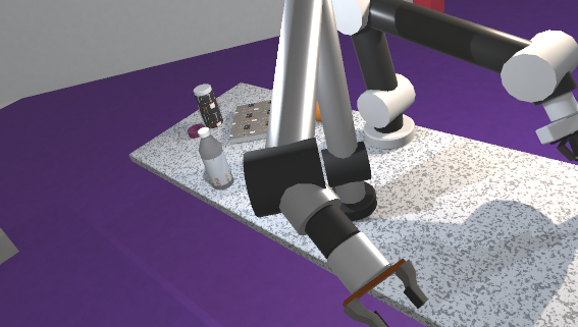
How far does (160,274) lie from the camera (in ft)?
7.580

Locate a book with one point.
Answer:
(250,122)

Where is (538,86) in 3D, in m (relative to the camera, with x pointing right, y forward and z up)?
(0.486, 0.886, 0.151)

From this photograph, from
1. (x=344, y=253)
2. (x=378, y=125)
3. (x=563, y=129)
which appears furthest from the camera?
(x=378, y=125)

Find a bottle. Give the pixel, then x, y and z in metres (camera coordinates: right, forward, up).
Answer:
(214, 160), at (-0.195, 1.169, 0.008)

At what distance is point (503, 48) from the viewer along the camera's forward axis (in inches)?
36.01

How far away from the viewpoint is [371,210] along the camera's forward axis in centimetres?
102.5

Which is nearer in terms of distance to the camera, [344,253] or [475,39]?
[344,253]

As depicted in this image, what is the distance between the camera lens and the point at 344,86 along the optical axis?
91.7 centimetres

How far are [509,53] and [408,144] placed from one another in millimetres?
369

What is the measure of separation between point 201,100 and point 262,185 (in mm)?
969

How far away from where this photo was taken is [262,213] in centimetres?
55.9

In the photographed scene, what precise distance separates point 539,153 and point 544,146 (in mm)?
72

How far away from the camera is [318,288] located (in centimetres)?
203.6

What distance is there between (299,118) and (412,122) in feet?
2.343

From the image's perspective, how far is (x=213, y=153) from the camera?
1.157m

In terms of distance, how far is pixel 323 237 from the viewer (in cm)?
51.4

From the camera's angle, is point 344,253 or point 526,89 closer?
point 344,253

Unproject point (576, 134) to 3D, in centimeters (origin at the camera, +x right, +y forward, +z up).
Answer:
(56.4, 89.6, 5.6)

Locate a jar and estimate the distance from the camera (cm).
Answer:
(208, 106), 145.9 cm
